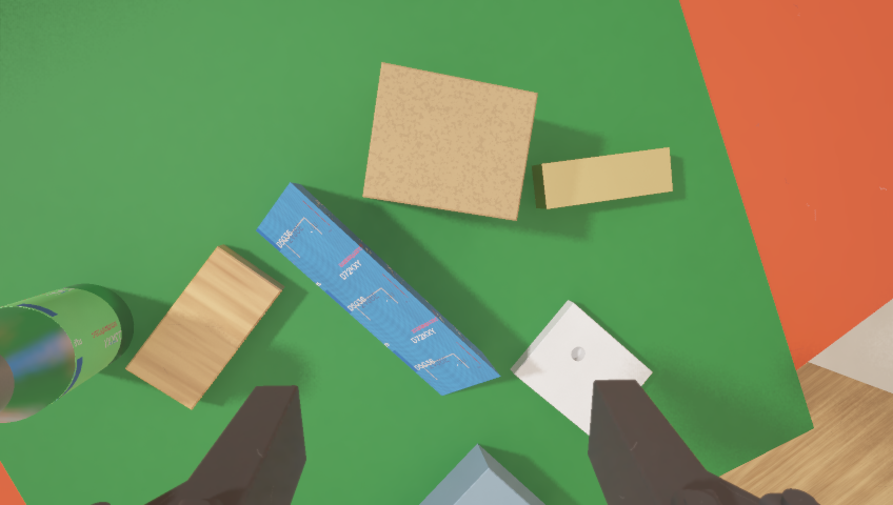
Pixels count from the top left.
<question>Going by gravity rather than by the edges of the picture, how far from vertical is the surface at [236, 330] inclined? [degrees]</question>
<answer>Around 90 degrees</answer>
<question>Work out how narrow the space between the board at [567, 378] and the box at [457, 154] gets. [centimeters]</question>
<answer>Around 6.9 centimetres</answer>
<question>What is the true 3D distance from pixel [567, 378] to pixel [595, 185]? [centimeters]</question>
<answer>Around 11.2 centimetres</answer>
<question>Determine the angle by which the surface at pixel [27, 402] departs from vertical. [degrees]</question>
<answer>Around 26 degrees</answer>
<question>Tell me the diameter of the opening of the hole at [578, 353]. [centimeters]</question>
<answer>Around 0.9 centimetres</answer>
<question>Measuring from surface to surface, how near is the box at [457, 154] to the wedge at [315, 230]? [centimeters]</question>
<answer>Around 1.8 centimetres</answer>
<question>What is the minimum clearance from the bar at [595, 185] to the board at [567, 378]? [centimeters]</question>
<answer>Around 5.6 centimetres</answer>
